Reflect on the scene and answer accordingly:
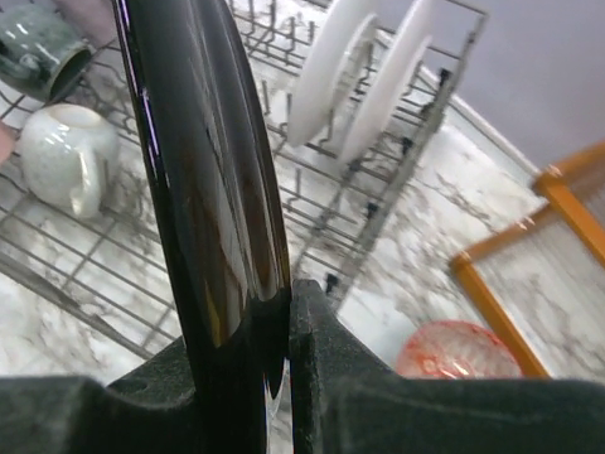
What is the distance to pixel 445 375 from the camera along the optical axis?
0.492m

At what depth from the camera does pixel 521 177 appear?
0.623 metres

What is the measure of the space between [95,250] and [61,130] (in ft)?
0.463

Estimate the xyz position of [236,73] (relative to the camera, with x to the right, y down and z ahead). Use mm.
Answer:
(-15, -34, 111)

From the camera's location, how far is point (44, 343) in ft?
1.664

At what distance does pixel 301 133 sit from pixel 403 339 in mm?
239

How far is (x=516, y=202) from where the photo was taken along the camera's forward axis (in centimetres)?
60.1

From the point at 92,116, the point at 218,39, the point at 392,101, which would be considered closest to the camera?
the point at 218,39

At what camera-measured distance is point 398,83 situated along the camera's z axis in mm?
451

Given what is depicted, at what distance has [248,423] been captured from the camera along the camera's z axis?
9.0 cm

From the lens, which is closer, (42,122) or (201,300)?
(201,300)

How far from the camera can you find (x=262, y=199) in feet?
0.382

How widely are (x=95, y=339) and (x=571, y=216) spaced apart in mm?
466

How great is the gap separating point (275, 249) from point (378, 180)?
0.497m

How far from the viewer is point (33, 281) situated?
0.395m

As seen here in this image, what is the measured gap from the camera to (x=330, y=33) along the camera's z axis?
0.431 meters

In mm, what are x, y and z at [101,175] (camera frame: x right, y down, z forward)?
(-199, -50, 485)

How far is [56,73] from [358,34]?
1.064 feet

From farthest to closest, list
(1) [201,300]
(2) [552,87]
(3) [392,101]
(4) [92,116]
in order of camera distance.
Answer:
1. (2) [552,87]
2. (4) [92,116]
3. (3) [392,101]
4. (1) [201,300]

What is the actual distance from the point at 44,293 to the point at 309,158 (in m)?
0.338

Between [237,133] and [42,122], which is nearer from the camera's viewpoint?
[237,133]

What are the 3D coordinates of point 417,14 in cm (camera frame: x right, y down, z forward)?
(9.8, -18.1, 42.3)
